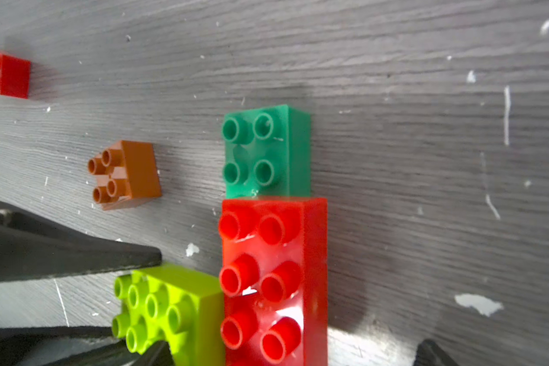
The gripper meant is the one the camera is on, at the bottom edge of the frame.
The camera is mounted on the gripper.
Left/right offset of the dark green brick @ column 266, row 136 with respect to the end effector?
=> 13 mm left, roughly.
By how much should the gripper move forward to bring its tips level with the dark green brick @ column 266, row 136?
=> About 41 mm along the axis.
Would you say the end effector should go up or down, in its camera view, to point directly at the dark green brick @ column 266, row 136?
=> Direction: up.
